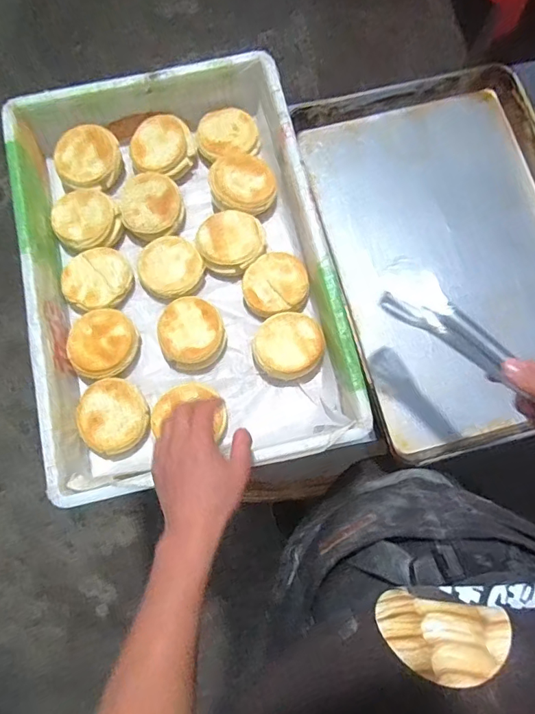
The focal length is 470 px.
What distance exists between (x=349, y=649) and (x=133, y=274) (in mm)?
603

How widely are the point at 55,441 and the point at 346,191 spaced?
0.591m

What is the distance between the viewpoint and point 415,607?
30.4cm

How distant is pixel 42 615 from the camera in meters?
1.445

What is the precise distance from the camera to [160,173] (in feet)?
2.441

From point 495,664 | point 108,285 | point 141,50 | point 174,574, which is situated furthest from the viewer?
point 141,50

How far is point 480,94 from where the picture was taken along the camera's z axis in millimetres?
836

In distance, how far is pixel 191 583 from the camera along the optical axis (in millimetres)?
440

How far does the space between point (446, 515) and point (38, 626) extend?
4.858 feet

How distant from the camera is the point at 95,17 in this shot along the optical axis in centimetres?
181.0

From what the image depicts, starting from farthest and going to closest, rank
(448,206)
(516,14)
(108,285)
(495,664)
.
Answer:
(516,14) > (448,206) > (108,285) > (495,664)

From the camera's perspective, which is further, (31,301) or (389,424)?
(389,424)

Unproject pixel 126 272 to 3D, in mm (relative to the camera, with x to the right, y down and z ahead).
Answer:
(-219, -132, 732)

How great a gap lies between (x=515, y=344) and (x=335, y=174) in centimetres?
40.4

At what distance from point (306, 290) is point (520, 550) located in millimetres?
424

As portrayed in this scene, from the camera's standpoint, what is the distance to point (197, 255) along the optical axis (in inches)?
28.65

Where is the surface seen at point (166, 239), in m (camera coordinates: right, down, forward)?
(-0.158, -0.183, 0.734)

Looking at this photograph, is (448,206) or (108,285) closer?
(108,285)

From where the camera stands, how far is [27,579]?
4.899 ft

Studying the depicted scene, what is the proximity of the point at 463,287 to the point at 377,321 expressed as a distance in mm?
157

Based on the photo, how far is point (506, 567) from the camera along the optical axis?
40.0cm

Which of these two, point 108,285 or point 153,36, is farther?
point 153,36

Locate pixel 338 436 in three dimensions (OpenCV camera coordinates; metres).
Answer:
(0.089, 0.099, 0.588)
